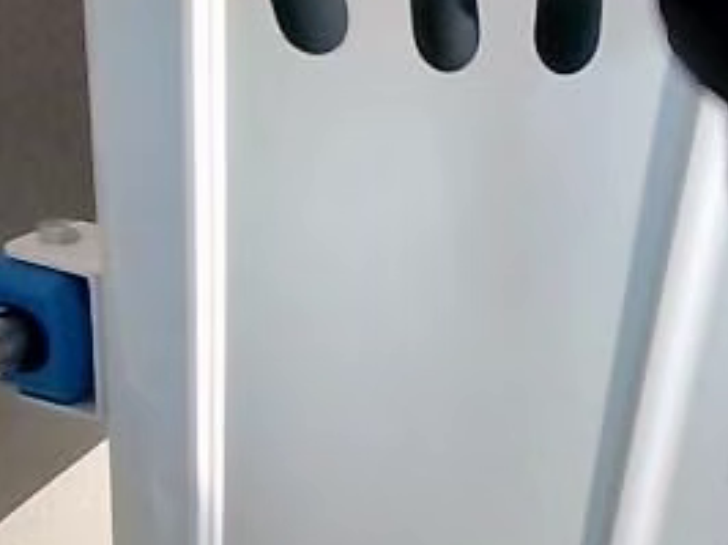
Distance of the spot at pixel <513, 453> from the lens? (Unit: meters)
Close to 0.243 meters.

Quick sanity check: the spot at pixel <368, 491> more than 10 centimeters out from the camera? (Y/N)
Y

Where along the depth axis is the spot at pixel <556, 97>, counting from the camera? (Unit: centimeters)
Estimated at 21.5 centimeters.

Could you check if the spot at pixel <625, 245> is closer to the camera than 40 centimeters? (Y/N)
Y

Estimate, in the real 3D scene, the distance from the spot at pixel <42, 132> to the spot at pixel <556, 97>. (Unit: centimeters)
Best guess: 55.3 centimeters.

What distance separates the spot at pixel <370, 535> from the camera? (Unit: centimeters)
27.6 centimeters from the camera.

